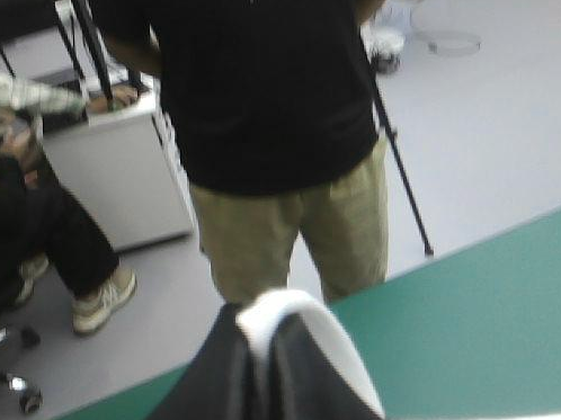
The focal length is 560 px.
**Question:** I want to know how far the surface at (148, 329) is from the camera. (Unit: m) Reply in plain English.
**Answer:** From where the picture was taken, the surface at (148, 329) is about 1.93 m away.

**Question:** From where the camera sits, does the surface at (471, 52) lie nearer than the surface at (51, 298)? Reply YES or NO.
**Answer:** NO.

**Question:** How much distance separates the camera from the surface at (281, 405) in m? Reply in plain English.
**Answer:** The photo places the surface at (281, 405) at a depth of 0.08 m.

**Question:** Judging from the image, how far is the surface at (443, 219) from the surface at (51, 298) in m? Reply in plain English.
**Answer:** The real-world distance between the surface at (443, 219) and the surface at (51, 298) is approximately 1.51 m.

